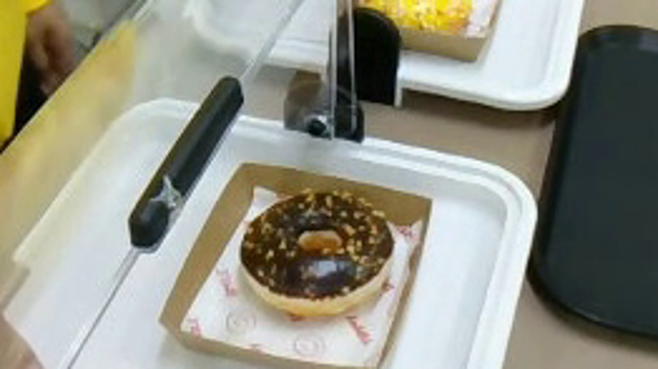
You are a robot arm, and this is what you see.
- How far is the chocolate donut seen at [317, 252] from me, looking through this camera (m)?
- About 0.545 metres.
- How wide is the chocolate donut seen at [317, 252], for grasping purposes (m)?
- About 0.093 metres.
